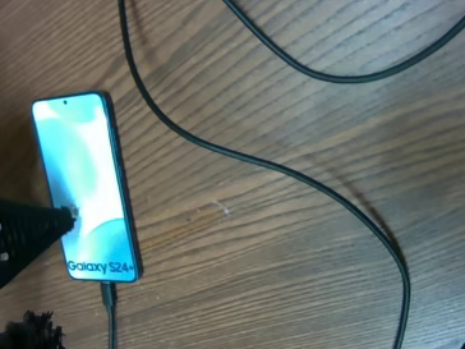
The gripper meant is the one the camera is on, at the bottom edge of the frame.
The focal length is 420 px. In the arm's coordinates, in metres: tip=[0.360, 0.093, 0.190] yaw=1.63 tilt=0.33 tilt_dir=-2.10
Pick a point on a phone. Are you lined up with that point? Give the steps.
Phone: at (74, 119)
Spot straight below the gripper: (352, 173)
Error right in the image ≈ -0.219 m
Error up in the image ≈ 0.031 m
Image right, in the arm's axes = (cos(yaw), sin(yaw)) = (cos(1.63), sin(1.63)) = (-0.059, 0.998)
Image up, in the arm's axes = (-sin(yaw), cos(yaw)) = (-0.998, -0.059)
Move = error right · image right + error up · image up = -0.219 · (-0.059, 0.998) + 0.031 · (-0.998, -0.059) = (-0.018, -0.220) m
New position = tip + move = (0.360, 0.093) + (-0.018, -0.220) = (0.342, -0.127) m
Length of the move = √((-0.018)² + (-0.220)²) = 0.221 m
Lined up (within 0.02 m)? 0.221 ≥ 0.02, so no
